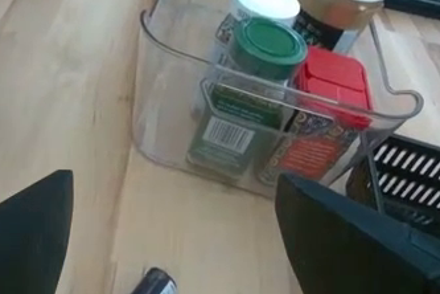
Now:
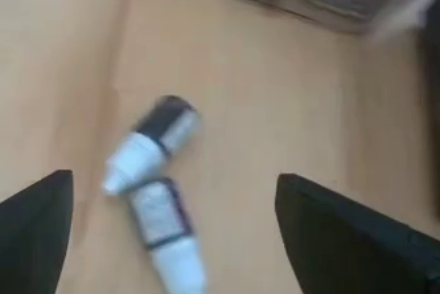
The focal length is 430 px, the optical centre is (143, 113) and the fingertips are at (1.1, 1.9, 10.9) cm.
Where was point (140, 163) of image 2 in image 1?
out of view
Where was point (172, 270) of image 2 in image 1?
out of view
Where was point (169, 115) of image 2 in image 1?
[154, 285]
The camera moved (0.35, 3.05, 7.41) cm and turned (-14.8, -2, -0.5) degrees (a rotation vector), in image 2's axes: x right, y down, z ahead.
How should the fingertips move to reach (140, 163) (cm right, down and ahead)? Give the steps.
In image 1: out of view, so can't triangulate
Depth ≈ 16.8 cm
Right of the camera = (x − centre x) × depth ÷ focal length = (140 − 143) × 16.8 ÷ 430 = -0.1 cm
Down from the camera = (y − centre y) × depth ÷ focal length = (163 − 113) × 16.8 ÷ 430 = 2.0 cm
From the fingertips = (right, down, depth) − fingertips = (-0.1, 2.0, 16.8) − (1.1, 1.9, 10.9) = (-1.2, 0.1, 5.9) cm
Would closing now pinch that exact spot? no
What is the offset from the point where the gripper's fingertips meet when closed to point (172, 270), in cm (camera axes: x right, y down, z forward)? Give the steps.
In image 1: out of view, so can't triangulate
Depth ≈ 15.3 cm
Right of the camera = (x − centre x) × depth ÷ focal length = (172 − 143) × 15.3 ÷ 430 = 1.0 cm
Down from the camera = (y − centre y) × depth ÷ focal length = (270 − 113) × 15.3 ÷ 430 = 5.6 cm
From the fingertips = (right, down, depth) − fingertips = (1.0, 5.6, 15.3) − (1.1, 1.9, 10.9) = (-0.1, 3.7, 4.4) cm
Would closing now pinch that exact spot? no
